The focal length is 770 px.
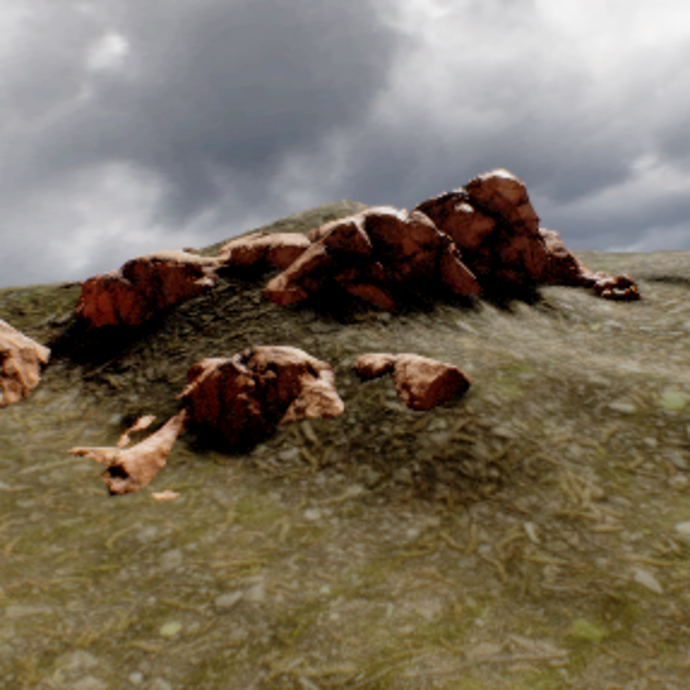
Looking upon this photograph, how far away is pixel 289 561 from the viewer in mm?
24791

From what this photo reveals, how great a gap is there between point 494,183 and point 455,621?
33.6 meters

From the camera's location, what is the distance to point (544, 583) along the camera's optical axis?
898 inches

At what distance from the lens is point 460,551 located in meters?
24.5

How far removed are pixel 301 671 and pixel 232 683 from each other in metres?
1.72

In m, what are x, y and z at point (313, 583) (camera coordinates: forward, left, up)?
(23.64, 0.84, -6.96)

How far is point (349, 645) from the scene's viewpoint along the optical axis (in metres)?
20.7

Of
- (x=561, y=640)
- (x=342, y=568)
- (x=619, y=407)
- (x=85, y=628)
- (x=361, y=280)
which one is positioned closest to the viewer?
(x=561, y=640)

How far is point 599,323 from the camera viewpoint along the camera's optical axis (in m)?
43.9

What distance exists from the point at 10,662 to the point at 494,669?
12.1m

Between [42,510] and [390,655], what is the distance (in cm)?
1448

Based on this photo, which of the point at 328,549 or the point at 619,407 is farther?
the point at 619,407

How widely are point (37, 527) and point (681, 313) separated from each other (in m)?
36.5

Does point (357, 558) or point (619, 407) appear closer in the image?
point (357, 558)

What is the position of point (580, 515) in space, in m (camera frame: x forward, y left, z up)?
(25.54, -7.85, -5.54)

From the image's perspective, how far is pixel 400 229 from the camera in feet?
134

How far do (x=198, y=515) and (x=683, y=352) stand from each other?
26.4 m

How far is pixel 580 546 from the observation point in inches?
953

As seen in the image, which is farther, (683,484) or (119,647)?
(683,484)

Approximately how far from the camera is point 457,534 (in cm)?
2529

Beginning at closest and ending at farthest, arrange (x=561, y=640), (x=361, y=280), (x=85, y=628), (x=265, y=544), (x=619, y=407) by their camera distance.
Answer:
1. (x=561, y=640)
2. (x=85, y=628)
3. (x=265, y=544)
4. (x=619, y=407)
5. (x=361, y=280)

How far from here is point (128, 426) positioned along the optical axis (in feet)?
114

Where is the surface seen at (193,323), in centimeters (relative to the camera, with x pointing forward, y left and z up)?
(4123, 786, 130)
